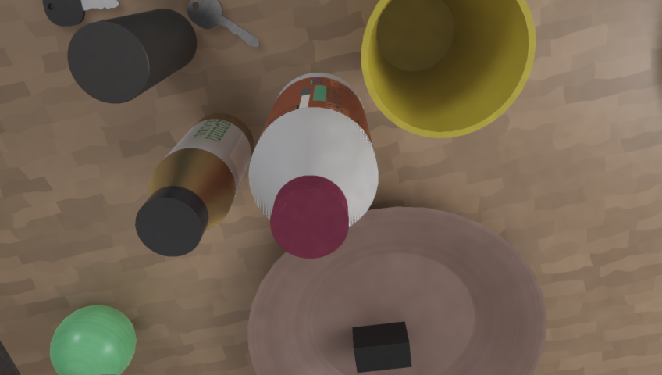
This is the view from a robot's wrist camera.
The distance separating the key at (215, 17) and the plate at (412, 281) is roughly 227 mm.
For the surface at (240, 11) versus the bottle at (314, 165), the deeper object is the surface at (240, 11).
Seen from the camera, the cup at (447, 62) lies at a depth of 304 mm.
